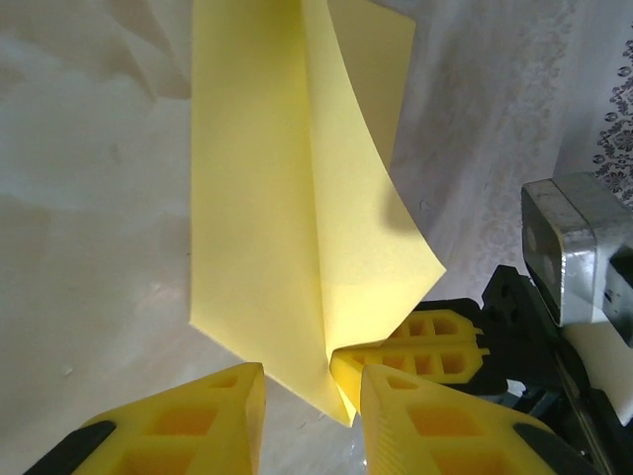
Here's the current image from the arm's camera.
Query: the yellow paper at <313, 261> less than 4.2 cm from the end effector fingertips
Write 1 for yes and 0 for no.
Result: 0
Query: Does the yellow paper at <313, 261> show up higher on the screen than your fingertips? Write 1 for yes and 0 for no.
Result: 1
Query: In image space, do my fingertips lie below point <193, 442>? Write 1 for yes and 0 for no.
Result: 0
